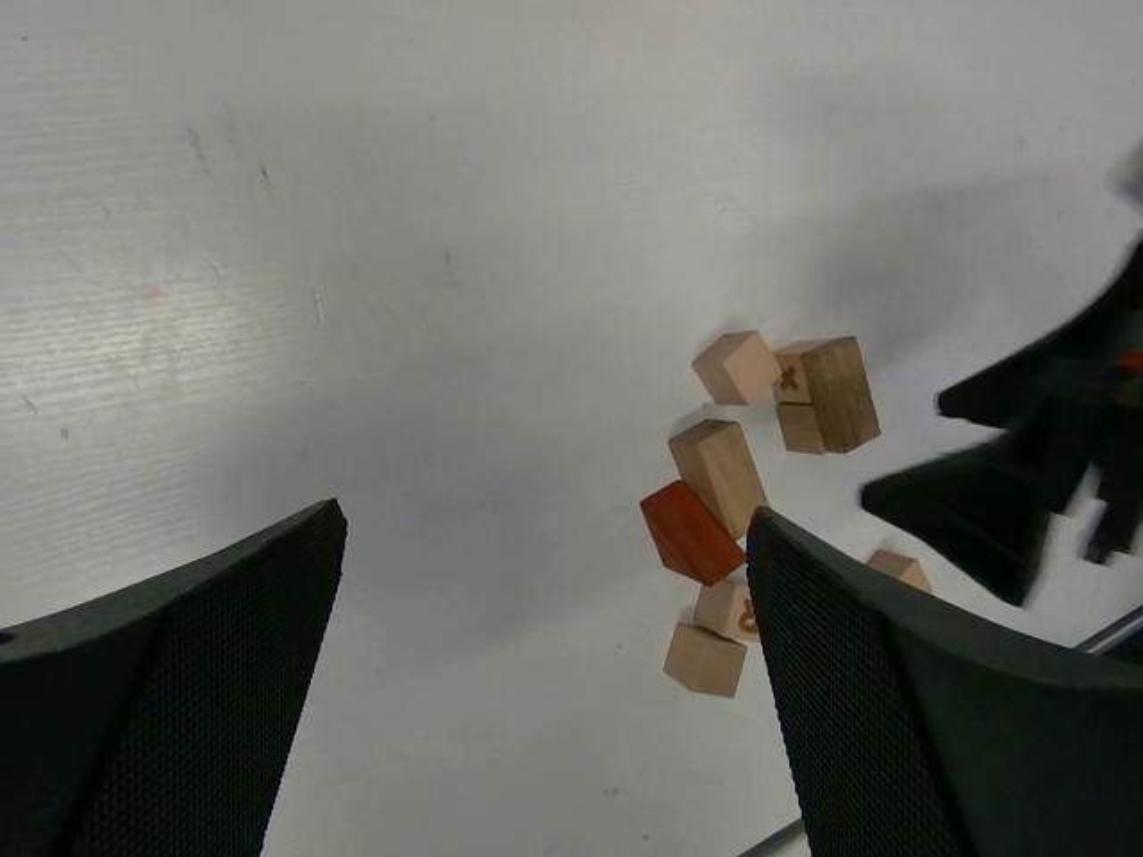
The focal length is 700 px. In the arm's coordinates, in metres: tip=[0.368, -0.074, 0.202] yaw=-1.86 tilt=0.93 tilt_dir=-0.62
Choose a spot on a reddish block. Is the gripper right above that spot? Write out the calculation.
Reddish block: at (697, 549)
Spot straight below the gripper: (393, 459)
Offset right in the picture ~ 0.155 m
Offset up in the picture ~ -0.047 m
Picture right, in the arm's axes = (cos(yaw), sin(yaw)) = (cos(-1.86), sin(-1.86)) = (-0.285, -0.958)
Picture up, in the arm's axes = (-sin(yaw), cos(yaw)) = (0.958, -0.285)
Move = offset right * picture right + offset up * picture up = 0.155 * (-0.285, -0.958) + (-0.047) * (0.958, -0.285) = (-0.089, -0.135) m
Goal = tip + move = (0.368, -0.074) + (-0.089, -0.135) = (0.279, -0.209) m
Distance to move = sqrt((-0.089)**2 + (-0.135)**2) = 0.162 m
Lined up (within 0.02 m)? 0.162 >= 0.02, so no
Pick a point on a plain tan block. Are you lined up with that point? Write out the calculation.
Plain tan block: at (711, 450)
Spot straight below the gripper: (393, 459)
Offset right in the picture ~ 0.160 m
Offset up in the picture ~ 0.005 m
Picture right, in the arm's axes = (cos(yaw), sin(yaw)) = (cos(-1.86), sin(-1.86)) = (-0.285, -0.958)
Picture up, in the arm's axes = (-sin(yaw), cos(yaw)) = (0.958, -0.285)
Move = offset right * picture right + offset up * picture up = 0.160 * (-0.285, -0.958) + 0.005 * (0.958, -0.285) = (-0.041, -0.155) m
Goal = tip + move = (0.368, -0.074) + (-0.041, -0.155) = (0.327, -0.229) m
Distance to move = sqrt((-0.041)**2 + (-0.155)**2) = 0.160 m
Lined up (within 0.02 m)? 0.160 >= 0.02, so no
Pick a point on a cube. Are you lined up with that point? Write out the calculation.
Cube: at (704, 661)
Spot straight below the gripper: (393, 459)
Offset right in the picture ~ 0.164 m
Offset up in the picture ~ -0.111 m
Picture right, in the arm's axes = (cos(yaw), sin(yaw)) = (cos(-1.86), sin(-1.86)) = (-0.285, -0.958)
Picture up, in the arm's axes = (-sin(yaw), cos(yaw)) = (0.958, -0.285)
Move = offset right * picture right + offset up * picture up = 0.164 * (-0.285, -0.958) + (-0.111) * (0.958, -0.285) = (-0.153, -0.125) m
Goal = tip + move = (0.368, -0.074) + (-0.153, -0.125) = (0.215, -0.199) m
Distance to move = sqrt((-0.153)**2 + (-0.125)**2) = 0.198 m
Lined up (within 0.02 m)? 0.198 >= 0.02, so no
